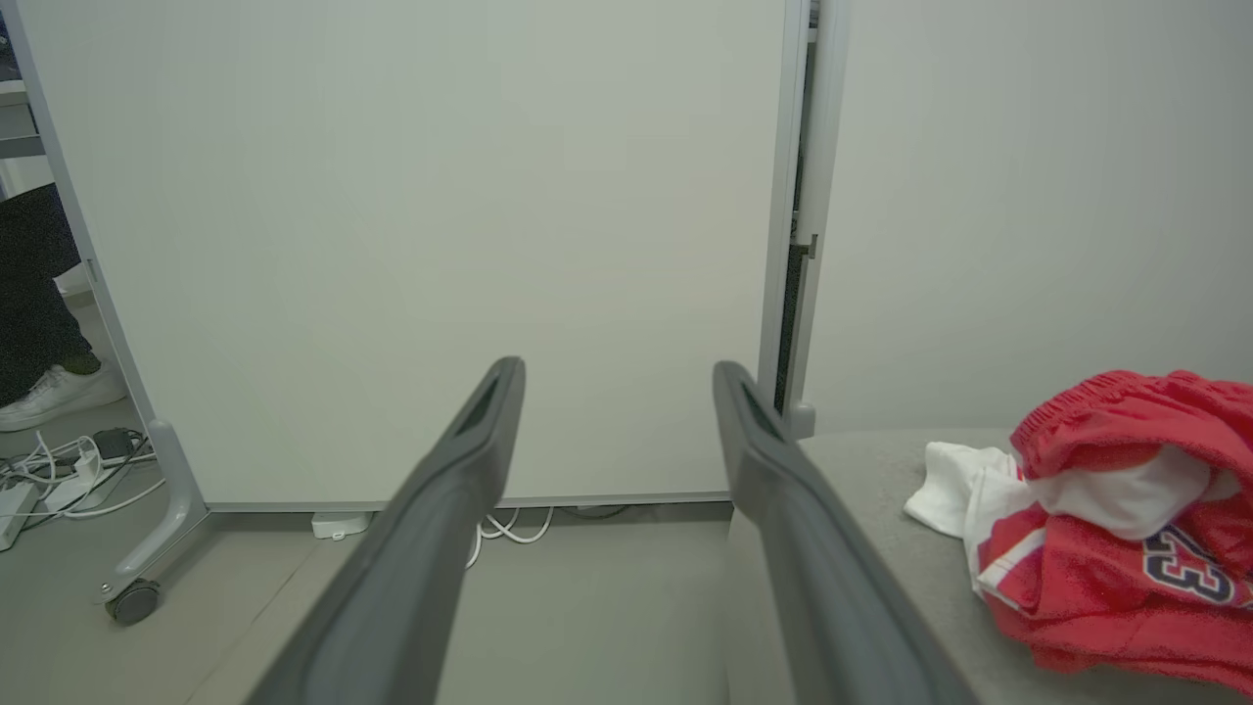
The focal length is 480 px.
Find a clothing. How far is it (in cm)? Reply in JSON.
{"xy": [1126, 548], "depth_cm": 20.8}
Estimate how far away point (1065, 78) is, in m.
0.565
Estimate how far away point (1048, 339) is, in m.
0.700
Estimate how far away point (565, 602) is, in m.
0.711
